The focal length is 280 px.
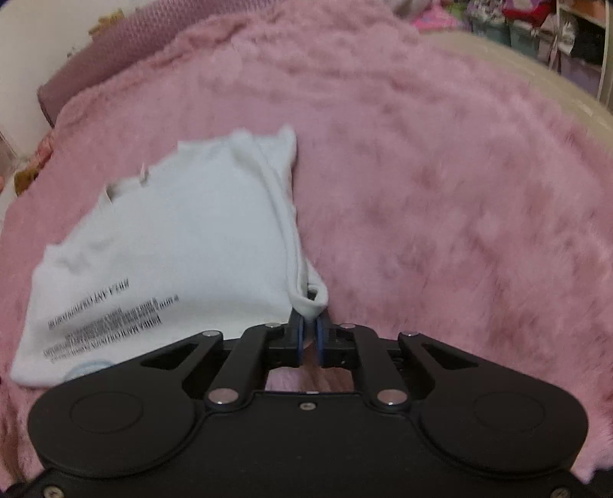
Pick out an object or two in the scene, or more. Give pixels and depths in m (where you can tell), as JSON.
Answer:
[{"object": "blanket", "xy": [441, 191], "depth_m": 0.185}, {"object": "white garment", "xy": [184, 244]}]

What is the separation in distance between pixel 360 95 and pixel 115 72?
1.77 meters

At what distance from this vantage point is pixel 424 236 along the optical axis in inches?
6.70

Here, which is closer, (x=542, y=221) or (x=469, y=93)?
(x=542, y=221)

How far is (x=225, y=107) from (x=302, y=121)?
0.618 ft

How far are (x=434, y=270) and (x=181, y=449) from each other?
15.4cm

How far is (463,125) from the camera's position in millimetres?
221

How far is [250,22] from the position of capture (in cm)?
97.4

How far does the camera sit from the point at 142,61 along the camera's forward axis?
3.487ft

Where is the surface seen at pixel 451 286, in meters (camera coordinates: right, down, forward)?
(0.080, 0.022, 0.148)

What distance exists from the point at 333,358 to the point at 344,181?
0.17 m

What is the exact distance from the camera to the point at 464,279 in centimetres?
14.7

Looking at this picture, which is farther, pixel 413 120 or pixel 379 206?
pixel 413 120

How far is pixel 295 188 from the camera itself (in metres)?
0.25

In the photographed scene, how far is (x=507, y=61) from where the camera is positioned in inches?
16.86

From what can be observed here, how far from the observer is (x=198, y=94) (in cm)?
54.2

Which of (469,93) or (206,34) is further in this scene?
(206,34)

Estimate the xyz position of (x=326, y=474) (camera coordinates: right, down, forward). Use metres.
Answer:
(0.003, 0.037, 0.036)
